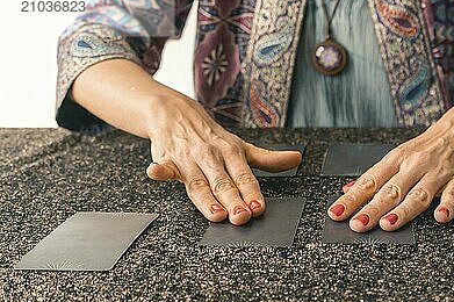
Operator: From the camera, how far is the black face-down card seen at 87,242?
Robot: Approx. 39.6 inches.
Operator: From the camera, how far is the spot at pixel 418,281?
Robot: Approx. 36.2 inches.
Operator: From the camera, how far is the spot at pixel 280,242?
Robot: Approx. 39.3 inches.
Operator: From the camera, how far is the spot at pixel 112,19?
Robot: Approx. 55.1 inches.
